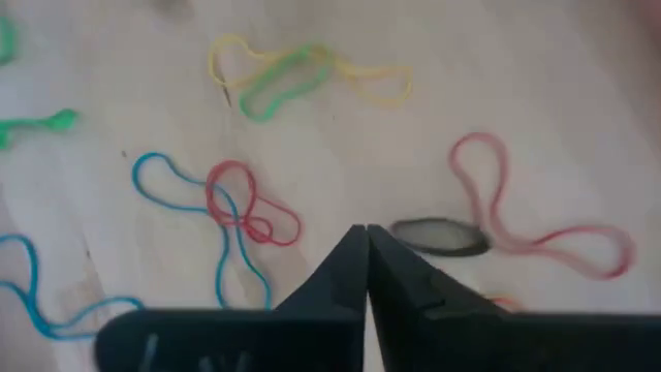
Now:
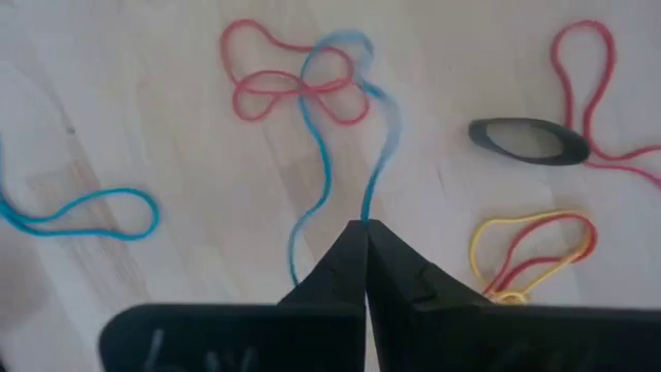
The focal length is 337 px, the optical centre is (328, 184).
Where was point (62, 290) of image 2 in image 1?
out of view
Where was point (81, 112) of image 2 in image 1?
[95, 240]
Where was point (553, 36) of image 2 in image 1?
[450, 148]
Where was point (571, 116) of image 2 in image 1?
[478, 211]
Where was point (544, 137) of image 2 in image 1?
[457, 231]
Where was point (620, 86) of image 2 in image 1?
[518, 182]
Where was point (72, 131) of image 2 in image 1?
[88, 255]
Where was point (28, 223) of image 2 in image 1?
[51, 329]
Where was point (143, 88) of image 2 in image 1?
[138, 219]
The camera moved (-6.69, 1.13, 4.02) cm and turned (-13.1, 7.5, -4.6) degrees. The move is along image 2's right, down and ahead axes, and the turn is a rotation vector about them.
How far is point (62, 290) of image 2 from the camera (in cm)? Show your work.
In image 1: out of view, so can't triangulate
Depth by eye ≈ 18.7 cm
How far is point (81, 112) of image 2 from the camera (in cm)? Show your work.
In image 1: (95, 240)
Lens distortion: small
With the camera's turn undone = (95, 240) rotated by (13.1, -7.5, 4.6) degrees = (24, 142)
Shift in x = 24 - 81 = -57 px
Pixels from centre = 24 - 328 = -304 px
Depth = (focal length × move right - pixels from centre × move ahead) / shift = (337 × (-6.69) - (-304) × 4.02) / (-57) = (-2254.53 - (-1222.08)) / (-57) = -1032.45 / (-57) = 18.1 cm
